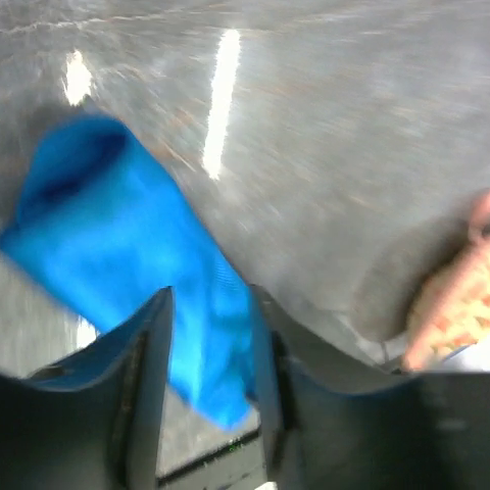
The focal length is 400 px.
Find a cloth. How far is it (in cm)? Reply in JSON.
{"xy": [108, 226], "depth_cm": 17.8}
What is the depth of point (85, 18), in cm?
14.8
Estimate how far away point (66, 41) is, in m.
0.148
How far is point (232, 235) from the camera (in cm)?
24.8
